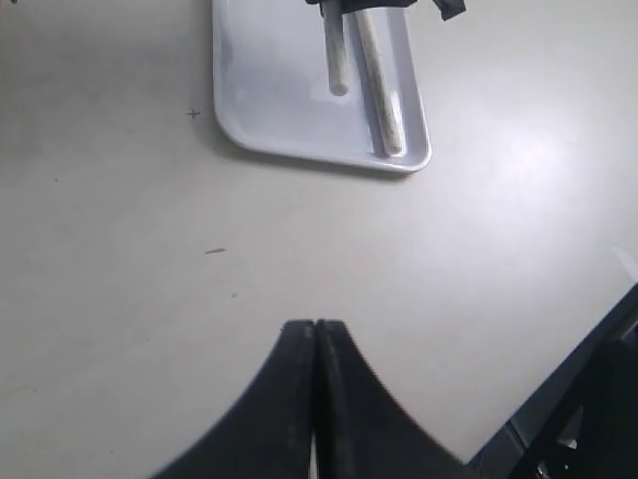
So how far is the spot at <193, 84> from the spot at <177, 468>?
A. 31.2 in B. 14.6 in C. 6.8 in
B
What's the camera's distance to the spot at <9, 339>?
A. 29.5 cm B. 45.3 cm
A
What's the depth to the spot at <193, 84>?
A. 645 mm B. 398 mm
B
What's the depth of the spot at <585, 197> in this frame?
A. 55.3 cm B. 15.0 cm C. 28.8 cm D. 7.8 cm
A
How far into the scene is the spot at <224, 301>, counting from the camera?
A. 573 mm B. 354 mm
B
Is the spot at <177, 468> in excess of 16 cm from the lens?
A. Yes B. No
B
